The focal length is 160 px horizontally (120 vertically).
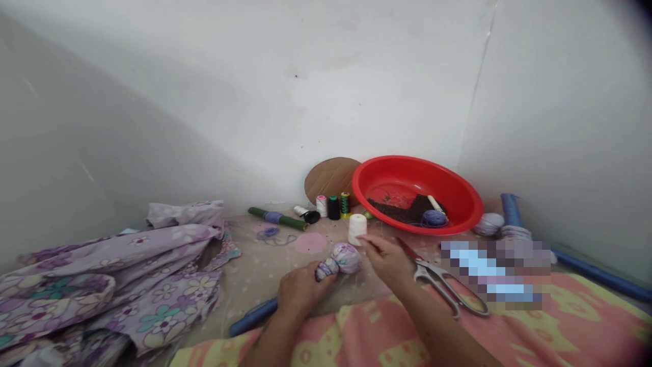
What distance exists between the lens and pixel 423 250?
42.2 cm

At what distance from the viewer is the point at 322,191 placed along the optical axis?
0.62 m

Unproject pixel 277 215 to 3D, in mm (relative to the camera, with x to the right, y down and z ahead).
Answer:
(-158, 160, 582)

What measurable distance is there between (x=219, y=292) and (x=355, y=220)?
0.36 metres

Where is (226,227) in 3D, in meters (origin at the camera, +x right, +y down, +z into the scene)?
(-0.342, 0.220, 0.581)

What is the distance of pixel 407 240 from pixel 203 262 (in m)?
0.57

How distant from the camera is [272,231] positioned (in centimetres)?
53.5

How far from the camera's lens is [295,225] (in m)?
0.56

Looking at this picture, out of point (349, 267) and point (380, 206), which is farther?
point (380, 206)

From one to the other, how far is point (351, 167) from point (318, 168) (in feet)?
0.45

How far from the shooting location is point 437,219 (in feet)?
1.55

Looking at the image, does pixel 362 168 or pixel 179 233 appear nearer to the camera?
pixel 179 233

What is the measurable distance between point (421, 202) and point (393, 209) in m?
0.13

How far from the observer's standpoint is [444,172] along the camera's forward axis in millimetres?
563

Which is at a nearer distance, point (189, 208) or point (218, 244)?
point (189, 208)

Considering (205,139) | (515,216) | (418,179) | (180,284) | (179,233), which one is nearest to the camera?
(180,284)

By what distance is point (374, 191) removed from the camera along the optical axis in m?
0.65

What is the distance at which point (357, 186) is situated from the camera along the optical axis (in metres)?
0.51

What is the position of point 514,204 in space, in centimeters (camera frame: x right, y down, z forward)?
(54.9, 8.5, 44.9)

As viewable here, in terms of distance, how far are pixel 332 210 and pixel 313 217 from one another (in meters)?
0.08

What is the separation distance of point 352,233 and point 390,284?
17.4 cm

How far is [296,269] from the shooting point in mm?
312

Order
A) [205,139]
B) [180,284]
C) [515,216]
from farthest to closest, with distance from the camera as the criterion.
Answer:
[205,139]
[515,216]
[180,284]
